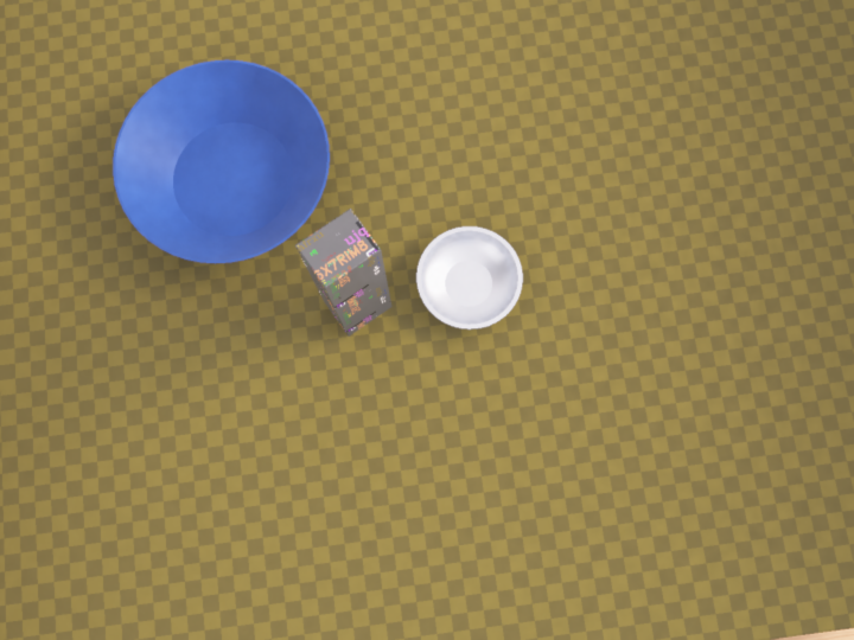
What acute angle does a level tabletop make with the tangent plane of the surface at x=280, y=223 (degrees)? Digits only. 50
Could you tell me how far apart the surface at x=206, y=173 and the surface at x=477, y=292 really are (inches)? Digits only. 10.4
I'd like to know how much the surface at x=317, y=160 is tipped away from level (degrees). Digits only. 52
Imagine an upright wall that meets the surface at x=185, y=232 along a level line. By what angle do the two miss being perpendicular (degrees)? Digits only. 50
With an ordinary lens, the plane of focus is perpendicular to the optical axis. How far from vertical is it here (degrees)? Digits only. 78
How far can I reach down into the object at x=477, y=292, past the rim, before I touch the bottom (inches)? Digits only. 0.9
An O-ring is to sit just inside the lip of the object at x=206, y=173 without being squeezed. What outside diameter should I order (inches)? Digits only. 7.0
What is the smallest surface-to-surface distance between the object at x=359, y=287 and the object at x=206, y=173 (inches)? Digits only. 2.0
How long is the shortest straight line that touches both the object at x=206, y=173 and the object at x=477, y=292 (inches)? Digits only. 3.8
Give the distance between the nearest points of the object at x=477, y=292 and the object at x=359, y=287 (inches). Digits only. 1.0
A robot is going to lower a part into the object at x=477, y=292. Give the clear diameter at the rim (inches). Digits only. 3.2
